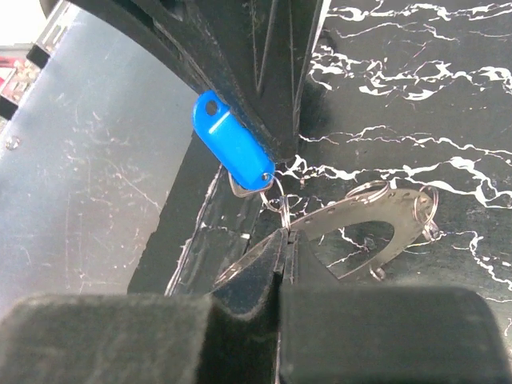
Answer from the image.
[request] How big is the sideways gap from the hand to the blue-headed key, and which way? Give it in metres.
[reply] 0.023 m left
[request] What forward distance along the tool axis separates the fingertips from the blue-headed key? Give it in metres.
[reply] 0.025 m
